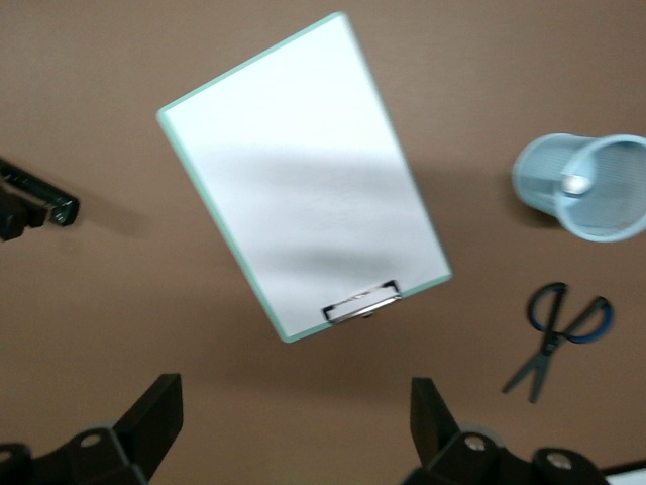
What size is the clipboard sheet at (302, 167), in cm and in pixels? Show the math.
Actual size ≈ 28.2 cm
Edge pixels: (249, 61), (364, 291)
Apparent size = √((364 - 249)² + (291 - 61)²) = 257 px
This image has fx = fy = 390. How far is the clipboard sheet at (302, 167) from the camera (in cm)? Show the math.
Depth = focal length × actual size / apparent size = 390 × 28.2 / 257 = 42.8 cm
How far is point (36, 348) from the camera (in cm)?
51.9
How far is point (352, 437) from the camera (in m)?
0.530
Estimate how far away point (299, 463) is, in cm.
54.9
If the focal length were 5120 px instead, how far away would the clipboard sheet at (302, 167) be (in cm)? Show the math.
Depth = focal length × actual size / apparent size = 5120 × 28.2 / 257 = 561.8 cm
